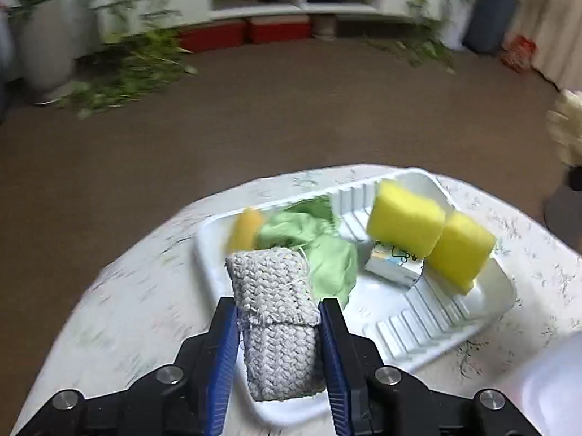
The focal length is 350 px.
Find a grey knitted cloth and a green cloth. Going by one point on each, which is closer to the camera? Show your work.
Grey knitted cloth: pixel (277, 309), depth ≈ 11.0 cm
Green cloth: pixel (305, 225), depth ≈ 28.8 cm
Comparison: 11.0 < 28.8
Closer to the camera: grey knitted cloth
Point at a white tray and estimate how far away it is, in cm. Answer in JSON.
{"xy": [412, 325], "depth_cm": 29.1}
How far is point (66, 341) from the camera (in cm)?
25.6
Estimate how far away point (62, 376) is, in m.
0.235
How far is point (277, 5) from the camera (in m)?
1.570
